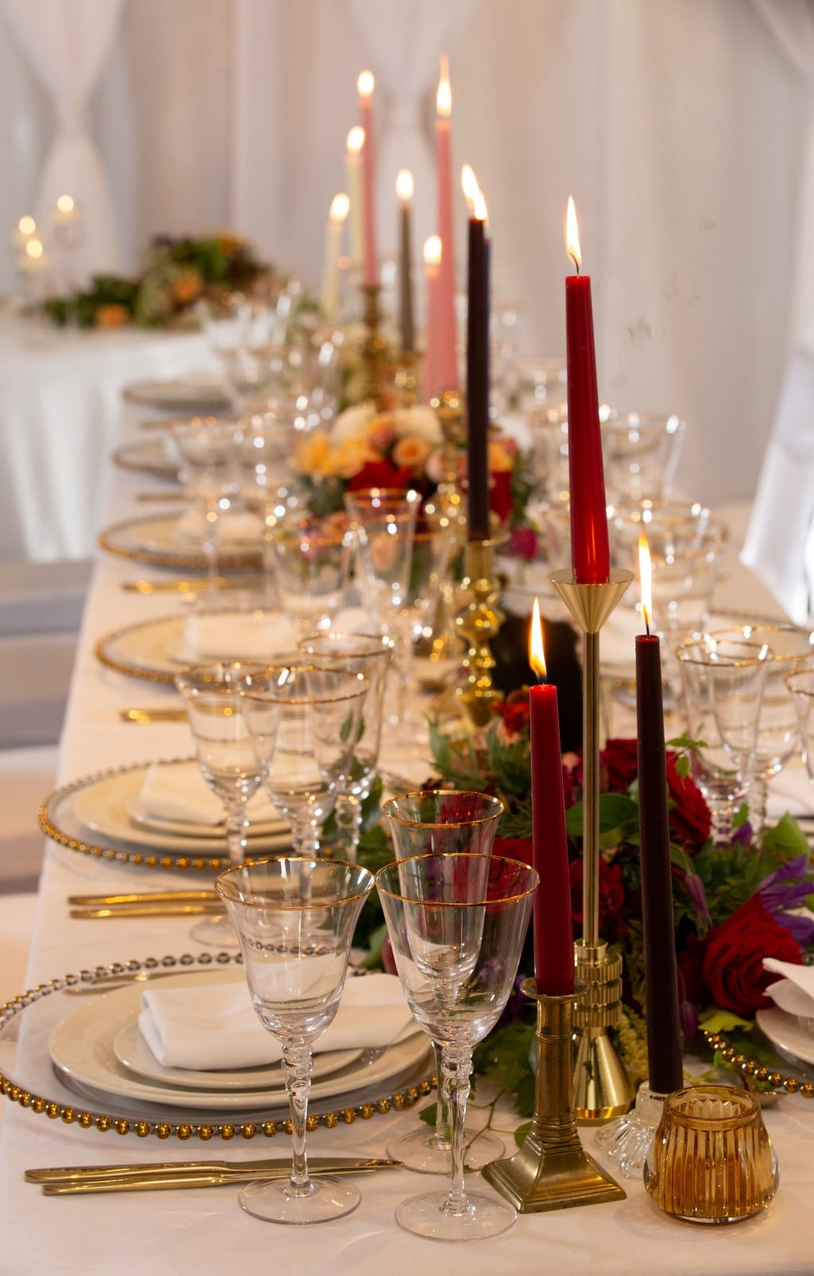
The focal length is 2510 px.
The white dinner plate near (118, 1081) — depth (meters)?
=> About 1.67 m.
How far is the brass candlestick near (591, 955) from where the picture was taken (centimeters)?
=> About 158 cm.
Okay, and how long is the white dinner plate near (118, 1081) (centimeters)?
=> About 25 cm.
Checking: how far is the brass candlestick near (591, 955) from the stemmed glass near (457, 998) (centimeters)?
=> About 13 cm.
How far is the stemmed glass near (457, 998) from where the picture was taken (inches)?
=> About 58 in.
